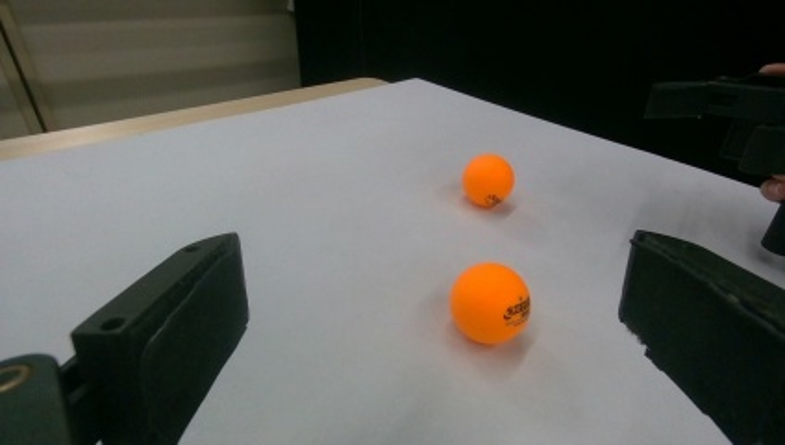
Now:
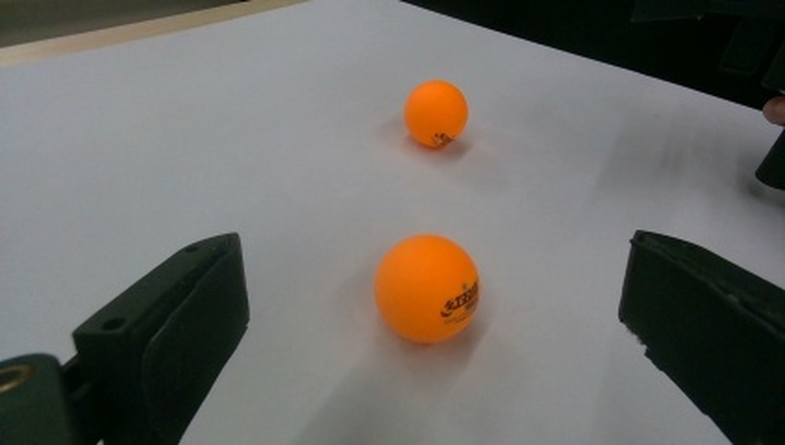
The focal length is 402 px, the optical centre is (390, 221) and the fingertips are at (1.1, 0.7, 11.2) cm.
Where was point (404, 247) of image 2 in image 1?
[475, 269]
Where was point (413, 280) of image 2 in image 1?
[483, 291]
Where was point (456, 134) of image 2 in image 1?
[504, 196]
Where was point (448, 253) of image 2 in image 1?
[509, 274]
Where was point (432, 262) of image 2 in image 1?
[497, 279]
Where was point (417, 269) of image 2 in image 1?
[486, 284]
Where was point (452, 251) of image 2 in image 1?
[511, 273]
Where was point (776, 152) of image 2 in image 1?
[777, 225]
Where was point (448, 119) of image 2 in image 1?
[499, 184]
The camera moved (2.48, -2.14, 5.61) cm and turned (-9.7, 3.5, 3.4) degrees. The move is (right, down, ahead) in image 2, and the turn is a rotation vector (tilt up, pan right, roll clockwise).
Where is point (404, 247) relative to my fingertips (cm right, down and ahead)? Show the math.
Match in image 1: (475, 269)
Lens distortion: small
With the camera's turn undone = (475, 269) rotated by (9.7, -3.5, -3.4) degrees = (450, 196)
Shift in y = 196 - 247 = -51 px
Pixels from centre = 196 - 221 = -25 px
Depth = (focal length * move down - pixels from centre * move ahead) / shift = (402 * (-2.14) - (-25) * 5.61) / (-51) = (-860.28 - (-140.25)) / (-51) = -720.03 / (-51) = 14.1 cm
Right of the camera = (x - centre x) * depth / focal length = (404 - 390) * 14.1 / 402 = 0.5 cm
Down from the camera = (y - centre y) * depth / focal length = (247 - 221) * 14.1 / 402 = 0.9 cm
Offset = (right, down, depth) - fingertips = (0.5, 0.9, 14.1) - (1.1, 0.7, 11.2) = (-0.6, 0.2, 2.9) cm
Between the fingers? no
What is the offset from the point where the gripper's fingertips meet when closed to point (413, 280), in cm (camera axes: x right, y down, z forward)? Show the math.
Match in image 1: (483, 291)
Lens distortion: small
With the camera's turn undone = (483, 291) rotated by (9.7, -3.5, -3.4) degrees = (458, 217)
Shift in y = 217 - 280 = -63 px
Pixels from centre = 217 - 221 = -4 px
Depth = (focal length * move down - pixels from centre * move ahead) / shift = (402 * (-2.14) - (-4) * 5.61) / (-63) = (-860.28 - (-22.44)) / (-63) = -837.84 / (-63) = 13.3 cm
Right of the camera = (x - centre x) * depth / focal length = (413 - 390) * 13.3 / 402 = 0.8 cm
Down from the camera = (y - centre y) * depth / focal length = (280 - 221) * 13.3 / 402 = 2.0 cm
Offset = (right, down, depth) - fingertips = (0.8, 2.0, 13.3) - (1.1, 0.7, 11.2) = (-0.3, 1.3, 2.1) cm
Between the fingers? no
